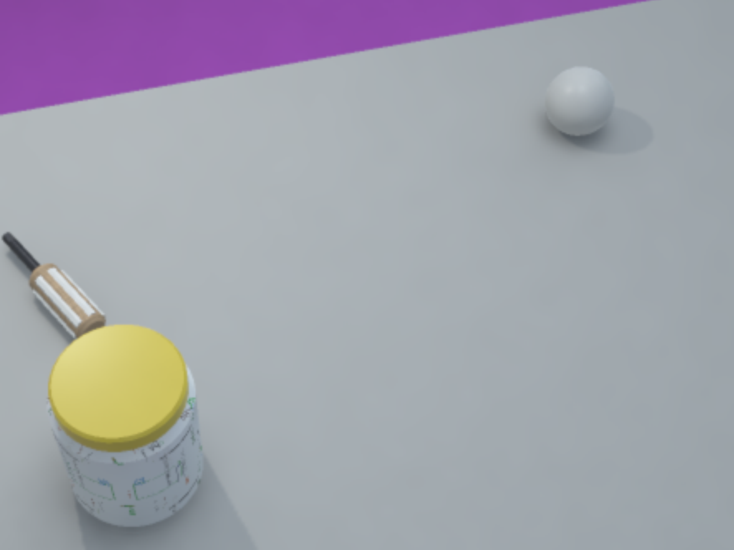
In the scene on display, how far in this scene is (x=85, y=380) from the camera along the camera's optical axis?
1.996 ft

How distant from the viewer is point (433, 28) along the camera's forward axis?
84.72 inches

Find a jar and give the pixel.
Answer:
(126, 424)

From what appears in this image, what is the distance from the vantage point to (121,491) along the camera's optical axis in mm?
628

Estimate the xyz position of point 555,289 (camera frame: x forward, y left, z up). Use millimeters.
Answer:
(819, -144, -11)

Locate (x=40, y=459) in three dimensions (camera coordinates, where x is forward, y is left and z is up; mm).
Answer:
(698, 220, -125)

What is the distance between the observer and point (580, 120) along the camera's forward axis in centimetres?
88.6

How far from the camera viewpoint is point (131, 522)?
26.11 inches

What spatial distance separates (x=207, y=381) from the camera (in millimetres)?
745

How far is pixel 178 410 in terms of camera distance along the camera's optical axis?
1.984 ft

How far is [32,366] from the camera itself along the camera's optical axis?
74.2cm

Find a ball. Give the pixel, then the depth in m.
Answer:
(579, 101), 0.879 m

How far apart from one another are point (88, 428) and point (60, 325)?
0.20 m

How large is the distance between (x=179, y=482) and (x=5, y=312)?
21.6 cm

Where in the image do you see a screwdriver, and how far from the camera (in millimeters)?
[58, 294], 752 millimeters

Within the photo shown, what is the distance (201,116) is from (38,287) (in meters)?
0.23

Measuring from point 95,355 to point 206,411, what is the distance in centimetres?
13.1
